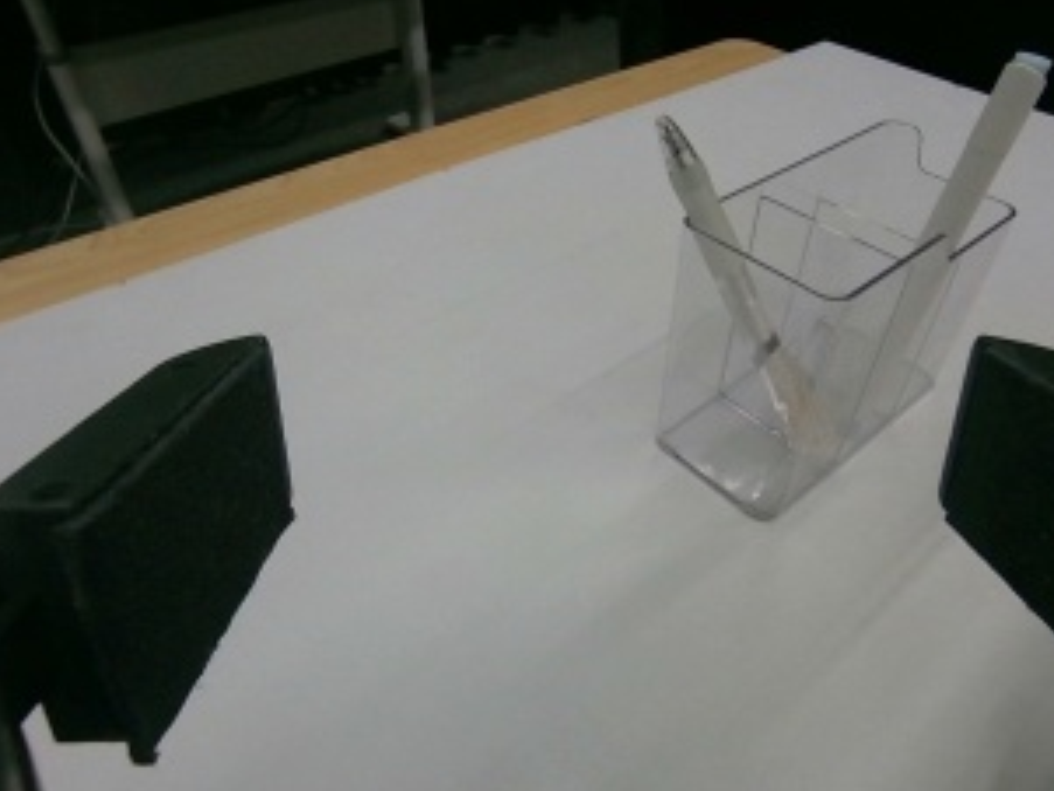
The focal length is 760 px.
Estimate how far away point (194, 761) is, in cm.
22.0
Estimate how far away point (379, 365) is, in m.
0.351
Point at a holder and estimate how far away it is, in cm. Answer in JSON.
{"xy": [831, 218], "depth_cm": 29.8}
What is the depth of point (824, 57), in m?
0.646
